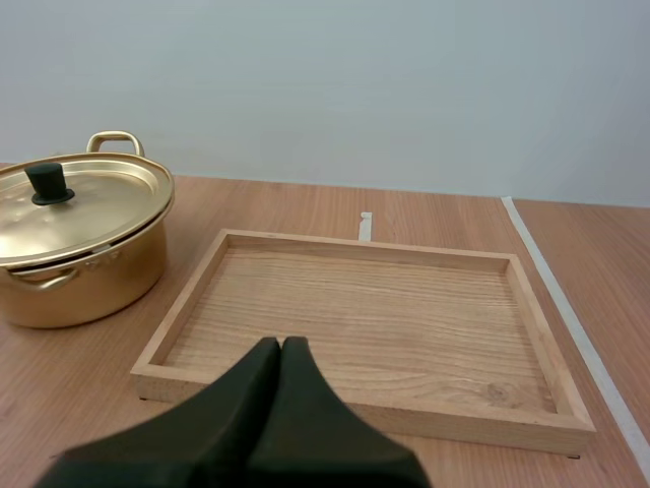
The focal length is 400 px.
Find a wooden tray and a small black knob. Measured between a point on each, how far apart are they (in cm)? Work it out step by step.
Wooden tray: pixel (432, 340), depth ≈ 27.4 cm
Small black knob: pixel (46, 175), depth ≈ 27.3 cm
Difference across the image ≈ 29.4 cm
Depth difference = 27.4 − 27.3 = 0.1 cm
Distance = √(difference across the image² + depth difference²) = √(29.4² + 0.1²) = 29.4 cm
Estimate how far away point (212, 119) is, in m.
0.451
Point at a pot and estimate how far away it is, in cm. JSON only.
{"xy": [84, 249], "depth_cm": 24.2}
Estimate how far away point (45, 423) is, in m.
0.227
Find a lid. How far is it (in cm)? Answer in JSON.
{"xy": [68, 205], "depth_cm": 28.1}
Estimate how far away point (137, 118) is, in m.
0.461
